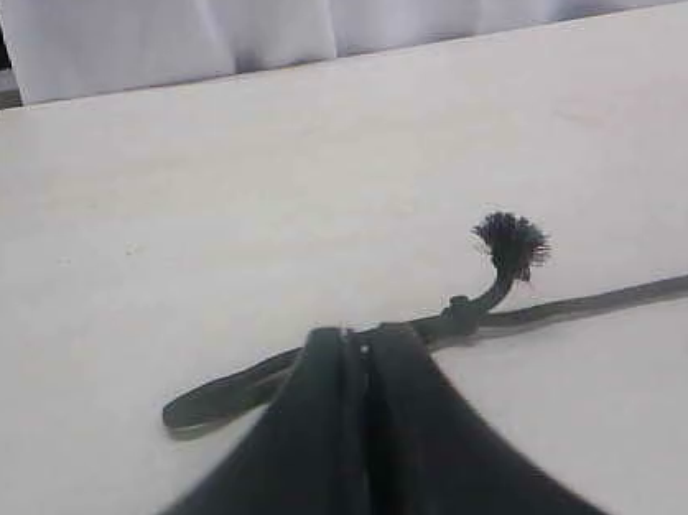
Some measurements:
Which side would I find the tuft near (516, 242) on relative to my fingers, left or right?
right
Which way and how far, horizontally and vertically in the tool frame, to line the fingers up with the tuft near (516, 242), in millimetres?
right: 83 / down: 98
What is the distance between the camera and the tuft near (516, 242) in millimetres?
432
